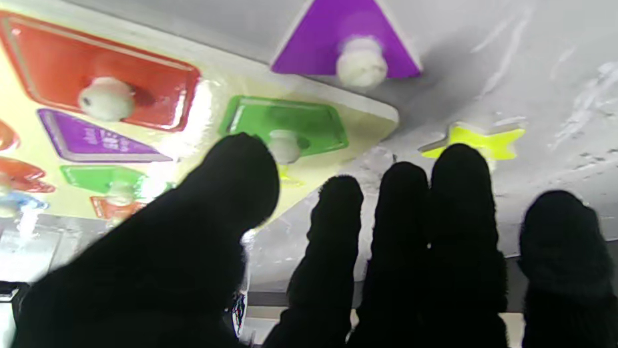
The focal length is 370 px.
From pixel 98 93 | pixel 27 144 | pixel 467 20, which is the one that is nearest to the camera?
pixel 467 20

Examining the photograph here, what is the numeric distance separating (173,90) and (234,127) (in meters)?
0.026

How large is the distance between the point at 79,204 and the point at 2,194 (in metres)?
0.043

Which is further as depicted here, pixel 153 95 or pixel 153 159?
pixel 153 159

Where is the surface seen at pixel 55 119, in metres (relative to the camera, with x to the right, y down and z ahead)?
(-0.094, -0.020, 0.147)

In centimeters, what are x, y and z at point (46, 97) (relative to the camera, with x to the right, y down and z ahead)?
(-8.8, -2.5, 13.4)

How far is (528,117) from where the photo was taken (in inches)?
5.21

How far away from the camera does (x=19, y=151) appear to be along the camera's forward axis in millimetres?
177

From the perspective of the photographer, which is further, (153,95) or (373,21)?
(153,95)

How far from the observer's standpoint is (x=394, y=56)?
0.105 metres

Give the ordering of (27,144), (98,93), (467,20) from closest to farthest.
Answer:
(467,20) → (98,93) → (27,144)

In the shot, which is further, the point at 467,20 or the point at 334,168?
the point at 334,168

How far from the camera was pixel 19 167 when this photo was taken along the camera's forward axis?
0.196 meters

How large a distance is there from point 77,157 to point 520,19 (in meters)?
0.187

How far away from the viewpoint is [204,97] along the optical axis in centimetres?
12.7

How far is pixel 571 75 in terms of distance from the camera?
4.24 inches

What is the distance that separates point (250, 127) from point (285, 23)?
0.169 feet

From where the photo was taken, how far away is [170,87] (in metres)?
0.124

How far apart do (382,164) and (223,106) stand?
79mm

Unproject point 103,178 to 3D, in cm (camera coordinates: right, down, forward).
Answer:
(-10.7, 0.3, 20.6)

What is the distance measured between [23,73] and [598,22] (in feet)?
0.547

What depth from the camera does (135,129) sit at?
15.2 centimetres

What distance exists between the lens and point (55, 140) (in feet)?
0.541
